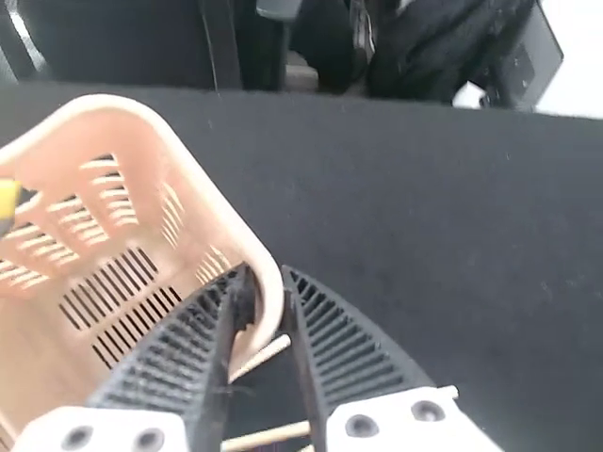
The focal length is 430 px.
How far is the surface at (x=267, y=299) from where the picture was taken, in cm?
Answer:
~12 centimeters
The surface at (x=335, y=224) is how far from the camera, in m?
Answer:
~0.30 meters
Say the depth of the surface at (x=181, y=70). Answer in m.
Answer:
~0.61 meters
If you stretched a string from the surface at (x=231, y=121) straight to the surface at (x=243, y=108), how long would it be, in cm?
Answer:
~2 centimeters
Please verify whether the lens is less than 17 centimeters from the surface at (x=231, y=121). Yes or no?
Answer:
no
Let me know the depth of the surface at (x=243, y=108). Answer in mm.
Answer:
~368 millimeters
